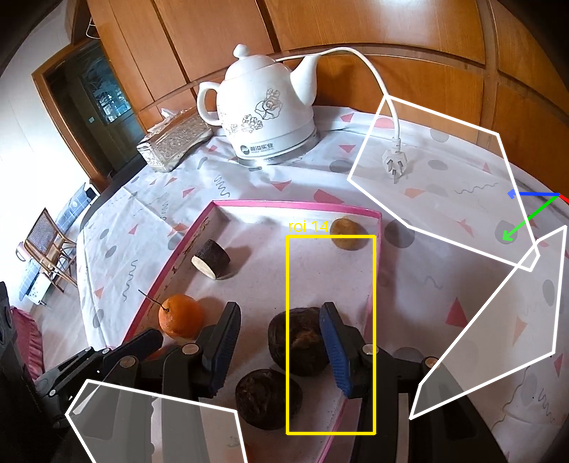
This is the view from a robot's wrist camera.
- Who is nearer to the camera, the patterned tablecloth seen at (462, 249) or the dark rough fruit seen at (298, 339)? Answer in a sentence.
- The closer one is the dark rough fruit.
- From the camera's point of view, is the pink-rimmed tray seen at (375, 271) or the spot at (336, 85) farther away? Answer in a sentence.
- That would be the spot at (336, 85).
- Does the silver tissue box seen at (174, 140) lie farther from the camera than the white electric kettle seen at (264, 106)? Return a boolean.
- true
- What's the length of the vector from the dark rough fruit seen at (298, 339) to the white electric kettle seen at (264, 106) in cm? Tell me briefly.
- About 27.6 centimeters apart.
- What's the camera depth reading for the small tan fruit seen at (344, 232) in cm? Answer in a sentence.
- Its depth is about 17.5 centimeters.
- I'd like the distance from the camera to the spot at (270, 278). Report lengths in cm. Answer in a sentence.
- I'd estimate 19.0 centimeters.
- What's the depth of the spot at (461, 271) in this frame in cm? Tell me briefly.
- Roughly 14.3 centimeters from the viewpoint.
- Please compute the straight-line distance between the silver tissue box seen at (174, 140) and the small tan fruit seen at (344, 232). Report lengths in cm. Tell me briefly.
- Approximately 45.3 centimeters.
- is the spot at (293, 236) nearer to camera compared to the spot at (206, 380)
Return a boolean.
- false
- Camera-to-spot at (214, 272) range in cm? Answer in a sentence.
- I'd say 18.6 centimeters.
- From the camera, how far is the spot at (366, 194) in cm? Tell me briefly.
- Approximately 20.7 centimeters.
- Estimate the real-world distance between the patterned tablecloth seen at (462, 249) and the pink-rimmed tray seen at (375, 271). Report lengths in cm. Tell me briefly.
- Looks like 10.6 centimeters.
